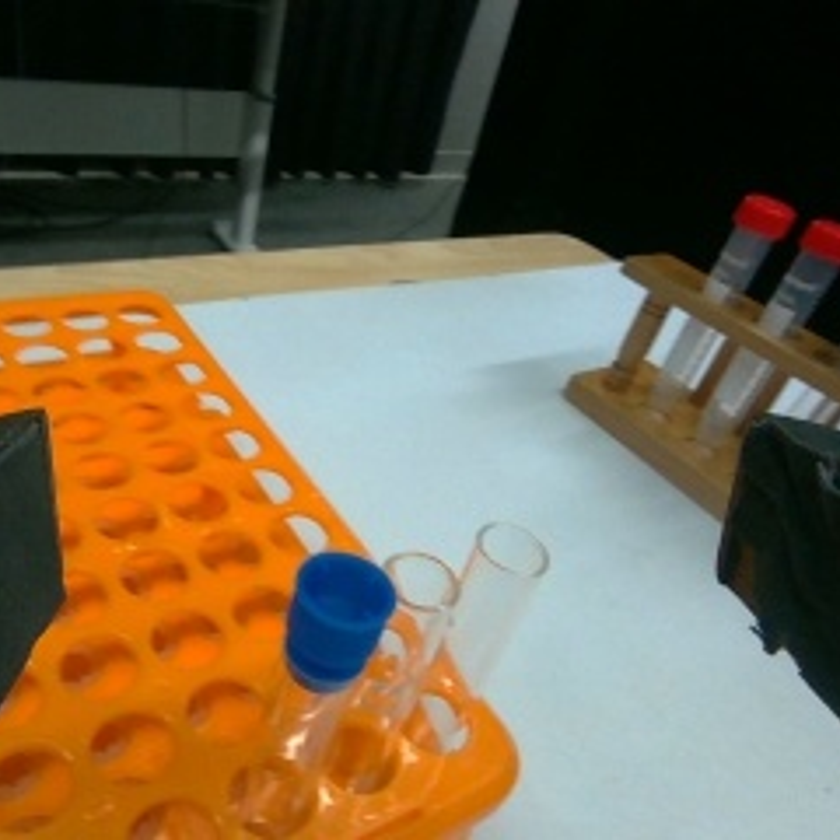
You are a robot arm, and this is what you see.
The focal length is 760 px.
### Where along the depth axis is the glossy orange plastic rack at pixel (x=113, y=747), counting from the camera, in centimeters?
Roughly 17 cm.

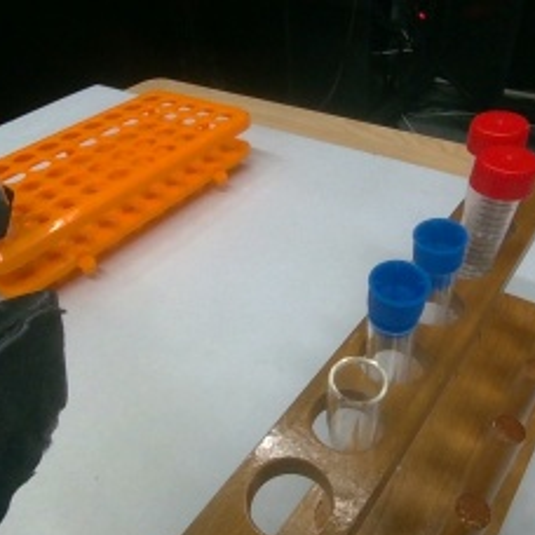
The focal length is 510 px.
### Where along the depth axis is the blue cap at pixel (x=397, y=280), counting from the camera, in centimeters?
Roughly 14 cm.

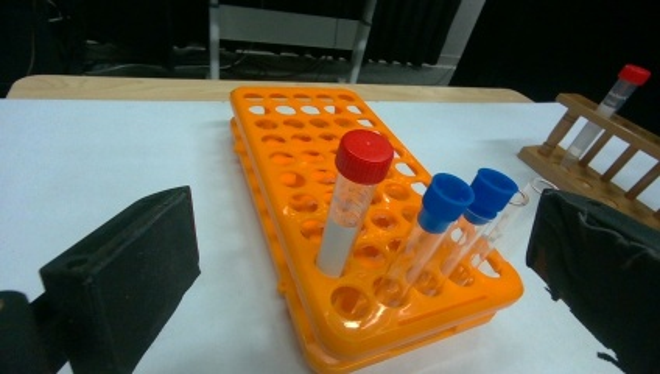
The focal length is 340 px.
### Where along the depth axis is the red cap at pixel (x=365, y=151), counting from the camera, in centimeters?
Roughly 12 cm.

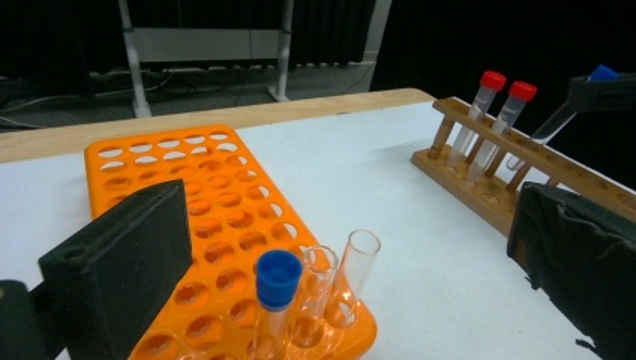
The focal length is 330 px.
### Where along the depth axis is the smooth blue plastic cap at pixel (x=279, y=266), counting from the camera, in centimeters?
Roughly 12 cm.

